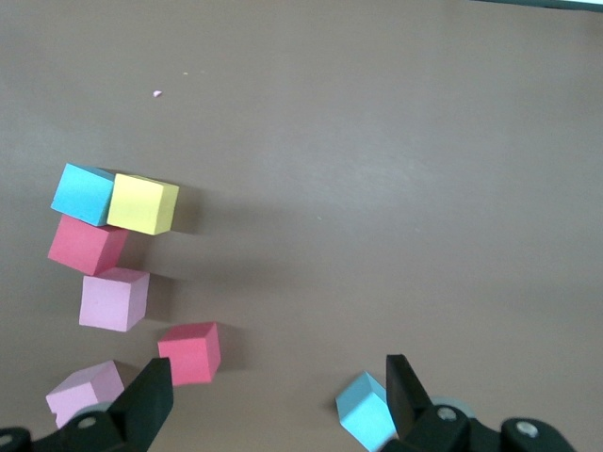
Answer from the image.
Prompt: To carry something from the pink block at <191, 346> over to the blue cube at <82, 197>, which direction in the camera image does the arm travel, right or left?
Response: Left

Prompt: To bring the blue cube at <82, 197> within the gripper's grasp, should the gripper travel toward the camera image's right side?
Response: No

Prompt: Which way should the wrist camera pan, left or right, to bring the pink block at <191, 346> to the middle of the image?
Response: Left

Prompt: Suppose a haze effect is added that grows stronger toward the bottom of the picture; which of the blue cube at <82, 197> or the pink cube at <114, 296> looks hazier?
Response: The pink cube

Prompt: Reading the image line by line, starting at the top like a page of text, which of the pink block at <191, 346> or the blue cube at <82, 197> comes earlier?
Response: The blue cube

